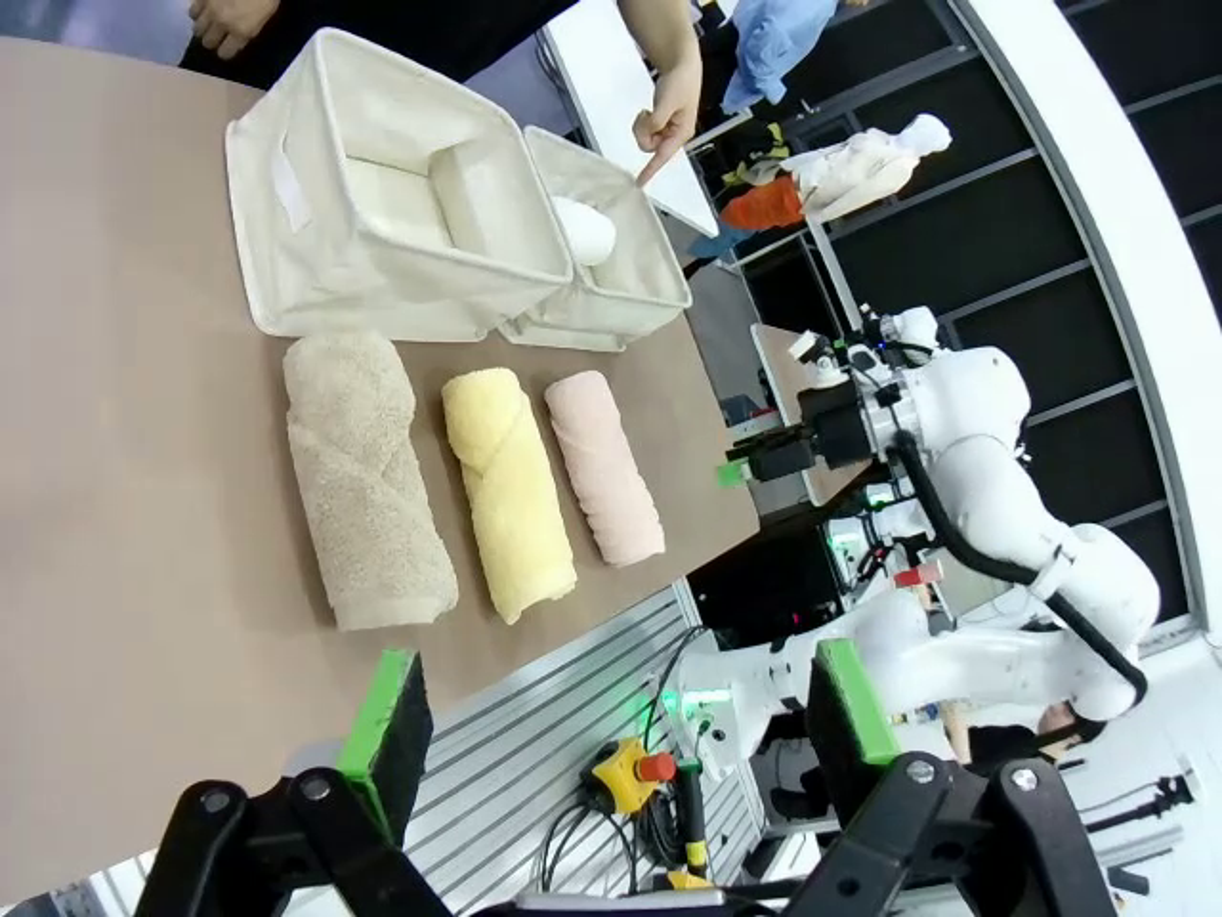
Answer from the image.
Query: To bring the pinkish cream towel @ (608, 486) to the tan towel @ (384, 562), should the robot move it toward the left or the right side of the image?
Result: Left.
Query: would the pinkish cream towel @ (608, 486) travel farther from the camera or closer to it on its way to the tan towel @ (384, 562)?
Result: Closer.
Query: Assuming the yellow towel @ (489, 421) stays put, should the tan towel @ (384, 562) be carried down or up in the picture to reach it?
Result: Up.
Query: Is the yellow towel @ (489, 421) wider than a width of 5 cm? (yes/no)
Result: Yes.
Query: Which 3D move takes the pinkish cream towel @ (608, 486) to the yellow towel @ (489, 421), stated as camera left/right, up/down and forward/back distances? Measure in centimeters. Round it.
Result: Left 10 cm, then up 6 cm, then back 16 cm.
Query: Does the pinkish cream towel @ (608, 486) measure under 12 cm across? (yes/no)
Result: Yes.
